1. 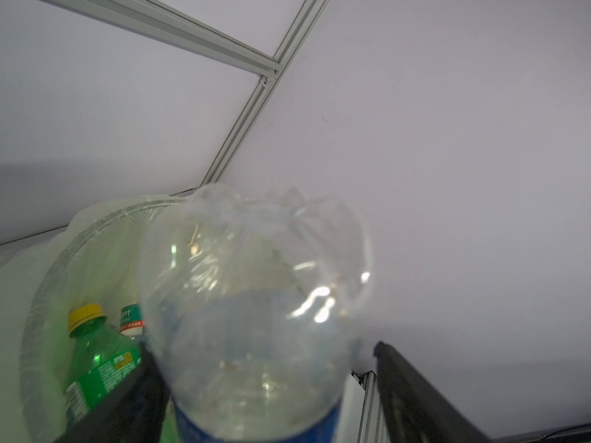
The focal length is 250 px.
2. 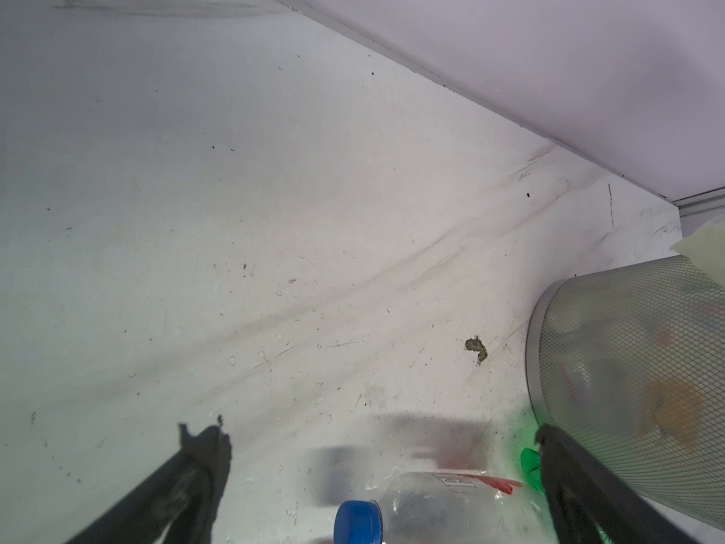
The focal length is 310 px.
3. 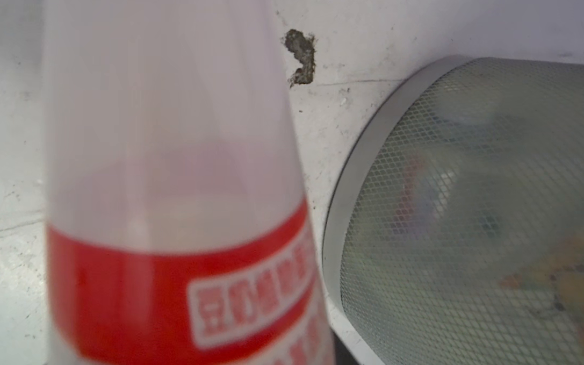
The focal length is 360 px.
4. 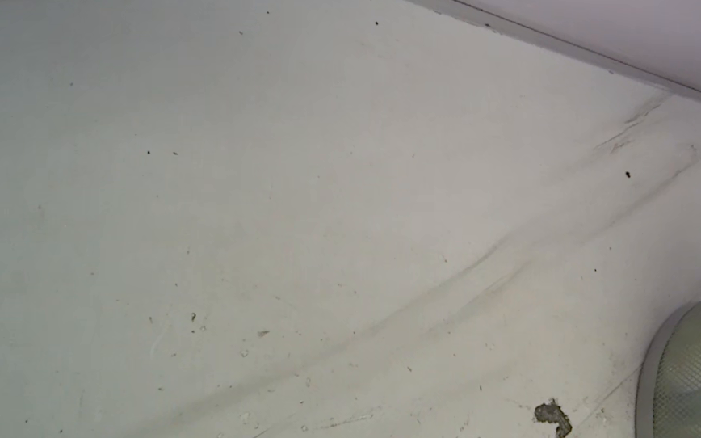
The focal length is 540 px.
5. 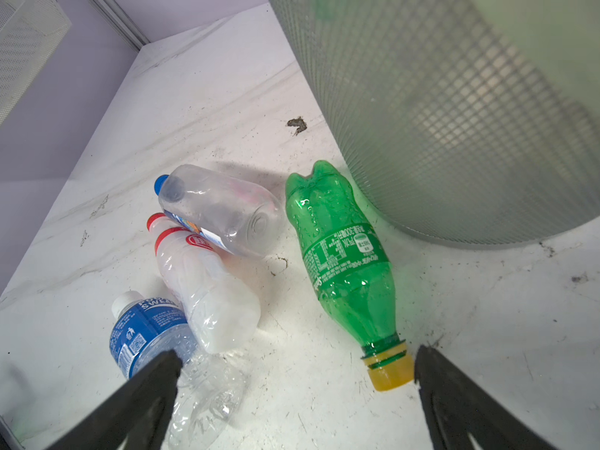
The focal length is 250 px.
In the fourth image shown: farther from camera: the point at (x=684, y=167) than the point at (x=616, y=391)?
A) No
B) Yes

B)

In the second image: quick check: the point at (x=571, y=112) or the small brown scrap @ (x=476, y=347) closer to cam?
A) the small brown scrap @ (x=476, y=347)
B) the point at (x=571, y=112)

A)

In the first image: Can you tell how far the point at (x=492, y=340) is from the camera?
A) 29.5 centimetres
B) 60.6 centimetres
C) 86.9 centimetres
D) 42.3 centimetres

B)

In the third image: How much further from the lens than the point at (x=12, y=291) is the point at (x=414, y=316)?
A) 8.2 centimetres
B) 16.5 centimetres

A)

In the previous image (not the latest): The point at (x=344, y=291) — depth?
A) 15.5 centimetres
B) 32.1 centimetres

B)

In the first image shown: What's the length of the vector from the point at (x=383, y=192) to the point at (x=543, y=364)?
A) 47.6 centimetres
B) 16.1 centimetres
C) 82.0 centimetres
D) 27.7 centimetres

A)

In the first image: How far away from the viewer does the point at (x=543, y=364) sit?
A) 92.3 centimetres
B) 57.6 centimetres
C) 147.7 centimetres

B)

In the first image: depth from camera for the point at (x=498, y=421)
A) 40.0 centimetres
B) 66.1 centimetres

B)

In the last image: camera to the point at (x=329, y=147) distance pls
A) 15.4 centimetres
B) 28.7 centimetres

B)

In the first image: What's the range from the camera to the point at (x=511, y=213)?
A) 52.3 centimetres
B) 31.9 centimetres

A)

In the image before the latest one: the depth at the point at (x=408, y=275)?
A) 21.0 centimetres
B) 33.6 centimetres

B)

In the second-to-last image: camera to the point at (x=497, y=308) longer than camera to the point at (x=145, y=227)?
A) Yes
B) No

A)

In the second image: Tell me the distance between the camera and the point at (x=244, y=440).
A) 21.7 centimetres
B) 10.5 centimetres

A)

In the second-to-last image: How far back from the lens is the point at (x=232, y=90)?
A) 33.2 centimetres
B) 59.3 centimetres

A)

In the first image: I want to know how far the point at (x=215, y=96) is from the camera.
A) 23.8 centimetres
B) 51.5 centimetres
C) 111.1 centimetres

B)

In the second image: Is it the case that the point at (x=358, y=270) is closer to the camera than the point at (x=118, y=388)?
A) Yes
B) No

B)

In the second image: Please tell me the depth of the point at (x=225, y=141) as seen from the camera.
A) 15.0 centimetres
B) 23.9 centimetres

B)

